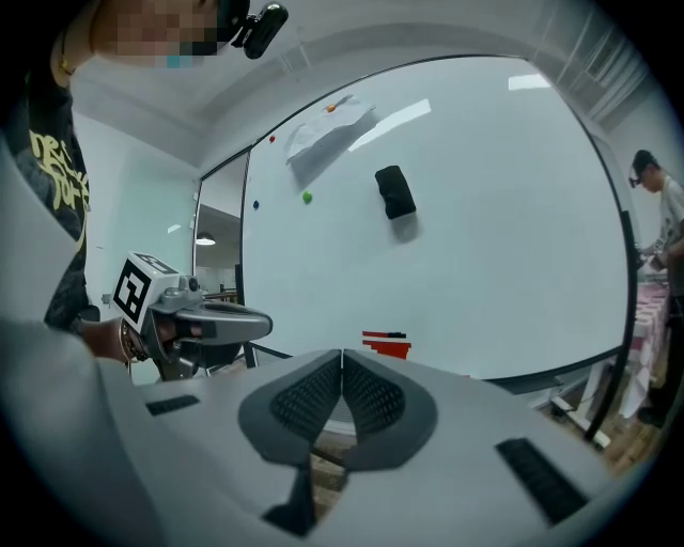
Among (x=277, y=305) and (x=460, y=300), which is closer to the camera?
(x=460, y=300)

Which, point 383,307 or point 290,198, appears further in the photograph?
point 290,198

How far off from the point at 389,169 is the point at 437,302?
0.899 feet

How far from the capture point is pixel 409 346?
0.942ft

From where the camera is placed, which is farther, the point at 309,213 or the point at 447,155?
the point at 309,213

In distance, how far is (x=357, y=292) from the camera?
1.131 feet

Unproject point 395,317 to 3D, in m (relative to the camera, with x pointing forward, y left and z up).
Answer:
(0.303, -0.109, -0.091)

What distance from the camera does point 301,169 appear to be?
438 millimetres

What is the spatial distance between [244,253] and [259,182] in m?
0.286

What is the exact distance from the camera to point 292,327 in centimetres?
43.7

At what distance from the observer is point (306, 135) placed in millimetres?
425

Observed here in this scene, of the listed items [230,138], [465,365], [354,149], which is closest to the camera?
[465,365]

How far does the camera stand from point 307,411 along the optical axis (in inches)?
2.49

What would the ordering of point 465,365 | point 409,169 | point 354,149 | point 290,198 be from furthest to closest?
1. point 290,198
2. point 354,149
3. point 409,169
4. point 465,365

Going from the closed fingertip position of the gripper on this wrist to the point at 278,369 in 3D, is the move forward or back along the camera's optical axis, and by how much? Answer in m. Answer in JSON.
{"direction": "back", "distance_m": 0.036}

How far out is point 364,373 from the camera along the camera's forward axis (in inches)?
3.02

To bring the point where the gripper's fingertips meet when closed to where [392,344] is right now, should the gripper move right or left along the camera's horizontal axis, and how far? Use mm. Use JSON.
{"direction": "right", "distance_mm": 113}

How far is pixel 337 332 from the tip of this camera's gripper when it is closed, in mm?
275

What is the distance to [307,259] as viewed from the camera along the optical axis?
0.416 m

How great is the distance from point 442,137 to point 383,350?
48.3 centimetres

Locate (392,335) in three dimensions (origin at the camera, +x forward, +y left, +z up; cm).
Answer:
(30.5, -10.5, -12.9)

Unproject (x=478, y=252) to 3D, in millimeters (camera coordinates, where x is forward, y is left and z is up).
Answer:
(234, -244, 35)

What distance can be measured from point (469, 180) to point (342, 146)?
32.4 cm

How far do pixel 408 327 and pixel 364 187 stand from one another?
0.317 metres

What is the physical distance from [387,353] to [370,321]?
7.7 cm

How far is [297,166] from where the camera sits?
0.447 m

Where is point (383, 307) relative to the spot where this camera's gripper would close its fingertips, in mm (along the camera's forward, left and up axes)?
(210, -93, -18)
